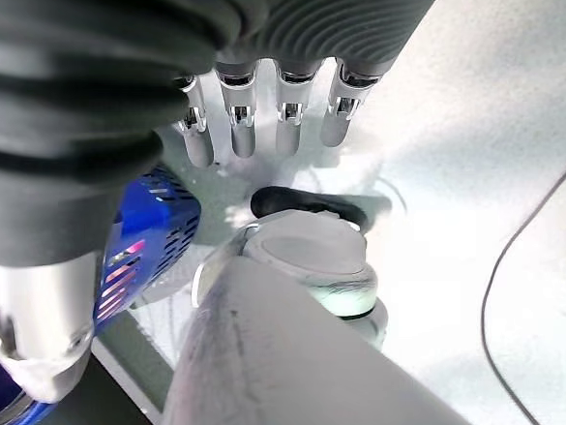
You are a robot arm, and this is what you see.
the spot at pixel (481, 96) observed depth:
52.1 cm.
the spot at pixel (178, 23)-to-spot at pixel (270, 20) depth gap:
3.5 cm.
depth to the spot at pixel (288, 330):
10.3 cm.
measured distance the spot at pixel (196, 183) to the spot at pixel (154, 245):
22.7 cm.
camera depth of the spot at pixel (154, 245):
37.4 cm.
real distance the spot at pixel (178, 23) to the spot at pixel (288, 330):
9.0 cm.
viewer distance to the spot at pixel (366, 69):
11.9 cm.
